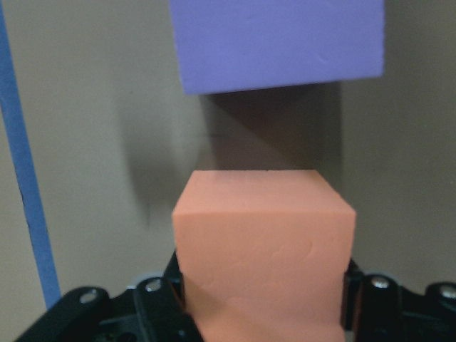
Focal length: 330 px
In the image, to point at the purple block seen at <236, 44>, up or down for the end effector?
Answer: up
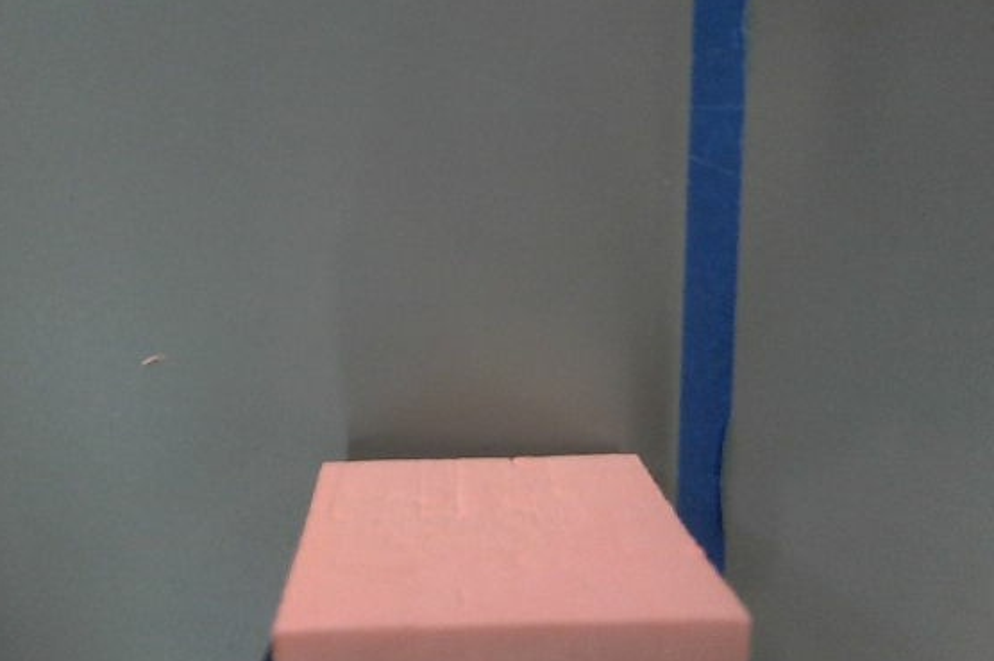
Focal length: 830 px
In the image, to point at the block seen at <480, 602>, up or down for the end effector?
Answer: up
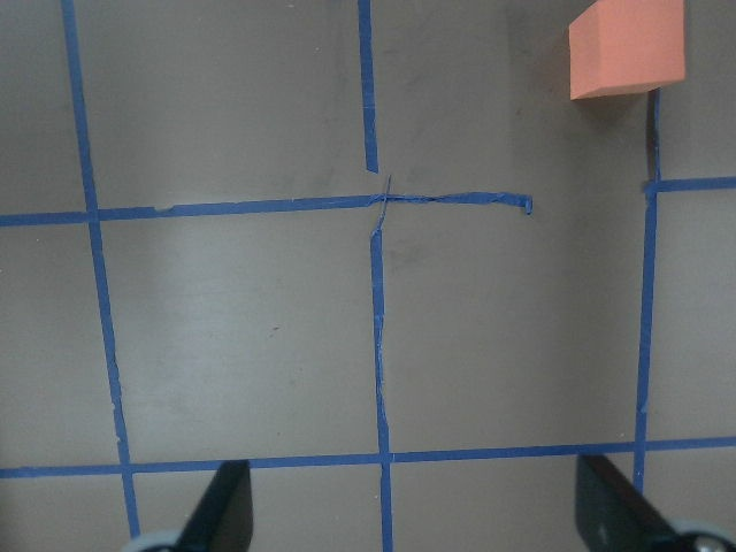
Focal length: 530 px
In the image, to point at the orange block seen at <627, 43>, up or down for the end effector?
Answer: up
